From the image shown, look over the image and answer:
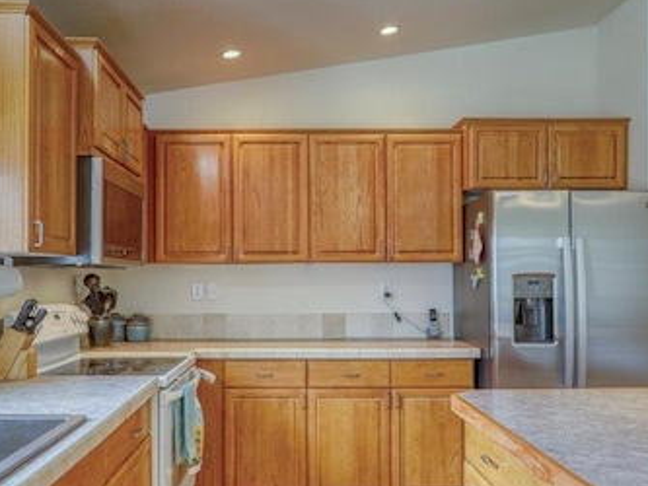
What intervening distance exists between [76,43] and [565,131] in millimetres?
2639

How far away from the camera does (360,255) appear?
3.59 metres

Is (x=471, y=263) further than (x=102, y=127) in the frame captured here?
Yes

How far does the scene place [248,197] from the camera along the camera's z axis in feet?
11.8

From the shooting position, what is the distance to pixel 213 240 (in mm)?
3567

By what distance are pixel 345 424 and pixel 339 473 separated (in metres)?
0.26

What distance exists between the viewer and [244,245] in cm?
357

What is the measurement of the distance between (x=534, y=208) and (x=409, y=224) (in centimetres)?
75

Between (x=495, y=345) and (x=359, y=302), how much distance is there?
1036 mm

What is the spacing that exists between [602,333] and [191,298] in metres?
2.45

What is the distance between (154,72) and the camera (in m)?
3.57

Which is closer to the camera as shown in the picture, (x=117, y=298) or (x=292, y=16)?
(x=292, y=16)

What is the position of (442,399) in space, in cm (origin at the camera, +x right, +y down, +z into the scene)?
(65, 87, 323)

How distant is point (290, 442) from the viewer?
3.19 metres

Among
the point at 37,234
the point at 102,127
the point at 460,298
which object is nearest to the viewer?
the point at 37,234

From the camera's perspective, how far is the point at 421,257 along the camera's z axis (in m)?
3.59

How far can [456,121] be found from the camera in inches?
154

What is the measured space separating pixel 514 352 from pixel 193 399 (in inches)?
65.5

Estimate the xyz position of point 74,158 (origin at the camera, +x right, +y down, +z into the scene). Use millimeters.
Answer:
(-969, -326, 2317)

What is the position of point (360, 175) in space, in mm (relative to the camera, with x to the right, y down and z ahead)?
(225, -401, 3602)

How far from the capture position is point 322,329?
3.85m

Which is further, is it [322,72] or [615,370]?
[322,72]

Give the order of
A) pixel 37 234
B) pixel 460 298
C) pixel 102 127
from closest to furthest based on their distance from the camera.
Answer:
pixel 37 234
pixel 102 127
pixel 460 298
